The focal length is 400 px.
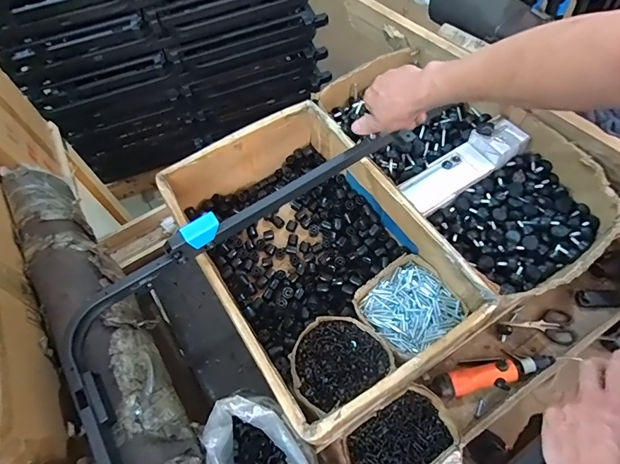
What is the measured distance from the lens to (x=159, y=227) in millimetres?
945

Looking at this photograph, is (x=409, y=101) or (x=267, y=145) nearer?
(x=409, y=101)

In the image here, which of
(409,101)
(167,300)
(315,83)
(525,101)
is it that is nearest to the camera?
(525,101)

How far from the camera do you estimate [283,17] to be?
142.2cm

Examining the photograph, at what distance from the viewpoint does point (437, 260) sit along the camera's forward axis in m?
0.687

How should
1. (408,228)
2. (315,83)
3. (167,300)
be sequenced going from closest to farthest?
(408,228) < (167,300) < (315,83)

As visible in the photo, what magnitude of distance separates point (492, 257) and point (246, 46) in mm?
1145

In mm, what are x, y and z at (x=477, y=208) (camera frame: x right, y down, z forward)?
(330, -47, 792)

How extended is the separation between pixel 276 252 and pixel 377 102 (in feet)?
1.222

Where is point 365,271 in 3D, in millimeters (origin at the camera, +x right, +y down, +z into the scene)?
(110, 78, 797)

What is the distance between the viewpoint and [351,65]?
6.740 feet

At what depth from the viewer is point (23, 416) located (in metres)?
0.490

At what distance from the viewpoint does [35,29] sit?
1.164 meters

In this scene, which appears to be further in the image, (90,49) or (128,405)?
(90,49)

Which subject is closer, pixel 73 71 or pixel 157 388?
pixel 157 388

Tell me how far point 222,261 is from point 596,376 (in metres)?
0.618

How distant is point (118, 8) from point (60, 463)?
118.0 cm

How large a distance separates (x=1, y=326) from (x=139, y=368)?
0.181 meters

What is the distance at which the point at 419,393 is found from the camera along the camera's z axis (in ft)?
2.200

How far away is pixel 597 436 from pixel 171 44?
142.7 cm

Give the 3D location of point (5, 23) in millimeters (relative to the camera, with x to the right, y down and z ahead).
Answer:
(-855, -585, 1128)

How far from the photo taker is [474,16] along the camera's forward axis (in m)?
0.943

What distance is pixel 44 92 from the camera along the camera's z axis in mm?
1342
